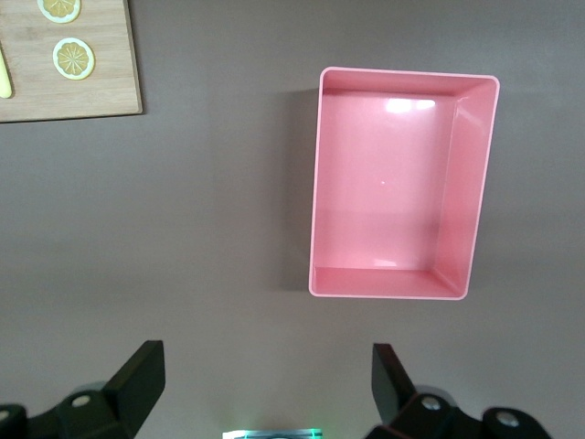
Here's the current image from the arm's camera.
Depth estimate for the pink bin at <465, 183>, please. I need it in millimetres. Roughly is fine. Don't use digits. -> Five hundred forty-three millimetres
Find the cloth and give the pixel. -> No cloth in this image
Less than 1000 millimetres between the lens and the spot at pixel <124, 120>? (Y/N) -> Y
